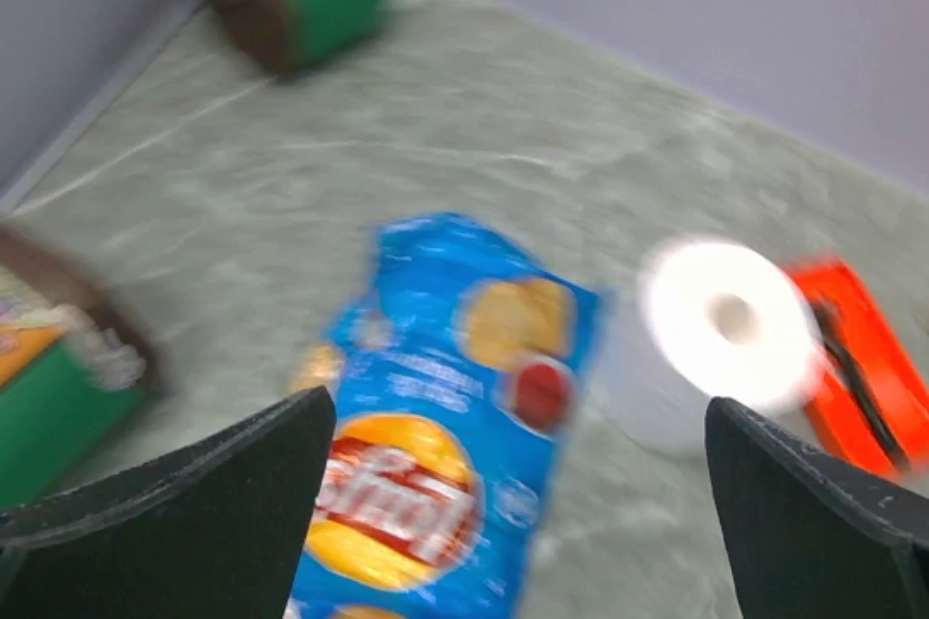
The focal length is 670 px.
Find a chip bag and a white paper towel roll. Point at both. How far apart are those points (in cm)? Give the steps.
Chip bag: at (451, 368), depth ≈ 40.5 cm
White paper towel roll: at (712, 322), depth ≈ 39.1 cm
Gap in the image plane ≈ 15.7 cm
Depth gap = 40.5 − 39.1 = 1.4 cm
Straight-line distance = √(gap in the image plane² + depth gap²) = √(15.7² + 1.4²) = 15.8 cm
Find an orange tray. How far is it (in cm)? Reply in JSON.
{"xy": [829, 283], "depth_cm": 54.6}
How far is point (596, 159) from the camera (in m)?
0.559
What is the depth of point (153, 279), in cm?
42.0
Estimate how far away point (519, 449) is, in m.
0.403
